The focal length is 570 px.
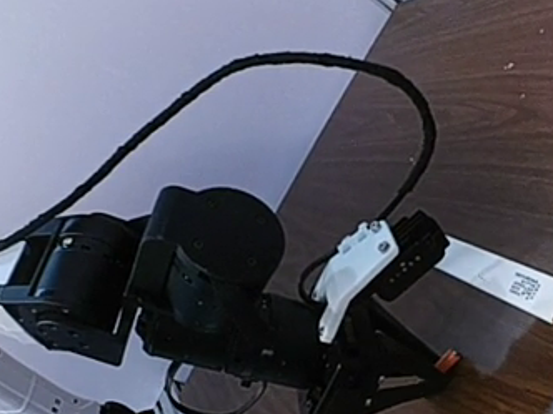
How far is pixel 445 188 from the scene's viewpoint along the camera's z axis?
50.1 cm

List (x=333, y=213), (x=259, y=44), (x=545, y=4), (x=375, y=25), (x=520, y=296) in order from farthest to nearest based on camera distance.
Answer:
(x=375, y=25)
(x=259, y=44)
(x=333, y=213)
(x=545, y=4)
(x=520, y=296)

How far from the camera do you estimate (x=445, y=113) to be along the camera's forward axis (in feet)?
1.855

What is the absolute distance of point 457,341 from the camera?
1.279 feet

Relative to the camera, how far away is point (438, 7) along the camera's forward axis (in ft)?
2.370

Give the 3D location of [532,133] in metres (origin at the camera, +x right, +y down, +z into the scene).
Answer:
(0.209, -0.064, 0.433)

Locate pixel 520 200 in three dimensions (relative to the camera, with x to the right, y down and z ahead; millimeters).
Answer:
(187, -7, 407)

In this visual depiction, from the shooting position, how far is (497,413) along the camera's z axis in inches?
12.77

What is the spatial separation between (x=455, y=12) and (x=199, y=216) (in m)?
0.533

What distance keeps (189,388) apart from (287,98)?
46.1cm

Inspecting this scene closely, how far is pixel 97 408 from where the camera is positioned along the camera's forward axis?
1.956 feet

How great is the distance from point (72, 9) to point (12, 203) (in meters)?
0.289

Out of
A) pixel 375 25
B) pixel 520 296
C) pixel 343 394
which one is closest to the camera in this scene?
pixel 343 394

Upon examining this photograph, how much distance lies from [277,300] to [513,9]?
428 millimetres

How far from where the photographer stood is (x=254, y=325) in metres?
0.326

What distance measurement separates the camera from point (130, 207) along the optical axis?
0.814 metres

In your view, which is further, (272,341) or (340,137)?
(340,137)

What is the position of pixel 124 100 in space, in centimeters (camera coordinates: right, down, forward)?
(-22.2, -15.6, 79.7)

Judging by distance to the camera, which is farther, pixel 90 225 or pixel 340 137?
pixel 340 137

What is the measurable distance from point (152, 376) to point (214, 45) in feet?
1.704

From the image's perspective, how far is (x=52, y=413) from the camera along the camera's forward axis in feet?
1.779

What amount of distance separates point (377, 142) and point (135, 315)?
0.426 m

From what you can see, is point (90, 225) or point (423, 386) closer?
point (90, 225)
